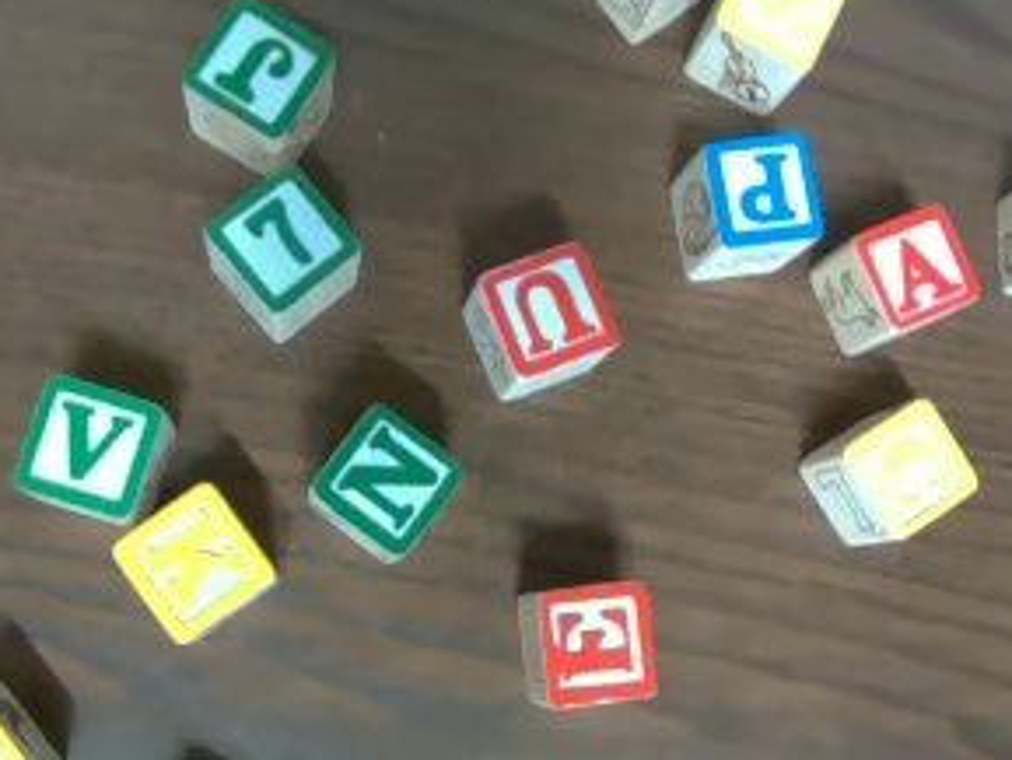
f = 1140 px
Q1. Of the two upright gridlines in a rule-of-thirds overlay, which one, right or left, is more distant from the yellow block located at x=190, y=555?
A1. right

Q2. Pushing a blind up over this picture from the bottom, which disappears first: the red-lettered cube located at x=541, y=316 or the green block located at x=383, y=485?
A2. the green block

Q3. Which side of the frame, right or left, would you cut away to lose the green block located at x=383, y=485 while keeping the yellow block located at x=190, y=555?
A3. right

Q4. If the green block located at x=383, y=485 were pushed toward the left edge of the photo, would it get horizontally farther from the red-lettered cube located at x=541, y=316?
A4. yes

